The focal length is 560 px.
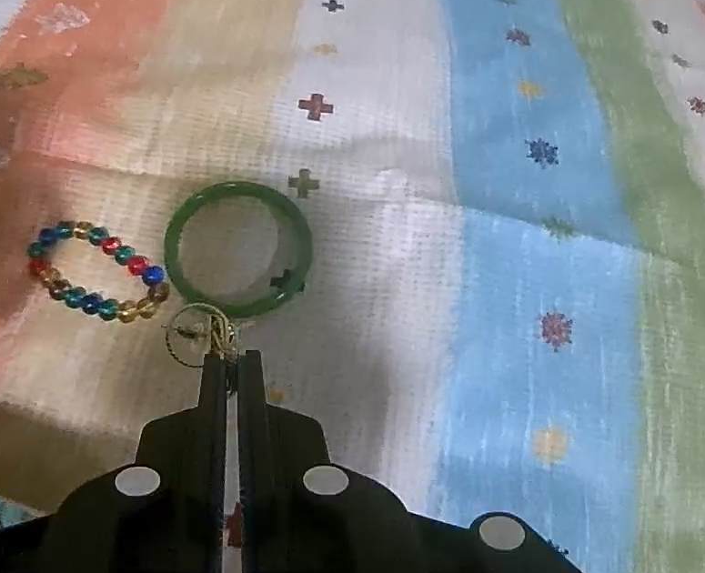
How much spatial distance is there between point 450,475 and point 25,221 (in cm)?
24.2

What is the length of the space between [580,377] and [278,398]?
15.2 cm

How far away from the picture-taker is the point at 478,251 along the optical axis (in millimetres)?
283

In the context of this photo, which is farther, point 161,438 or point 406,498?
point 406,498

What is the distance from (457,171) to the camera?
1.017ft

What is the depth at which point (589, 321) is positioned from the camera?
0.282m

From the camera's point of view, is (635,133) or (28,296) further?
(635,133)

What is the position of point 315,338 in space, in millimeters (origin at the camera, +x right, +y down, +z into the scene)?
(-17, 24, 254)

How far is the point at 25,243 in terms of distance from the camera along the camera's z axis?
0.246m

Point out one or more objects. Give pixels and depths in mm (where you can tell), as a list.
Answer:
- thin gold wire earring (198, 334)
- striped cloth (515, 209): 303 mm

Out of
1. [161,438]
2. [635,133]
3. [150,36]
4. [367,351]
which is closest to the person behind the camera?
[161,438]

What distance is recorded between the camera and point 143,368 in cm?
23.3

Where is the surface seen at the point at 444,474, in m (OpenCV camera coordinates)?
(0.043, 0.082, 0.235)

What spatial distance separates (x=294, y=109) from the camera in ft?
1.021

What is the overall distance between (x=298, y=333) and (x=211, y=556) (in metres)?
0.186

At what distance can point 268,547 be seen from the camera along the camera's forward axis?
0.073 meters

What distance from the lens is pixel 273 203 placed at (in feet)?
0.923

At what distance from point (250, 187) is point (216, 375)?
0.609 ft
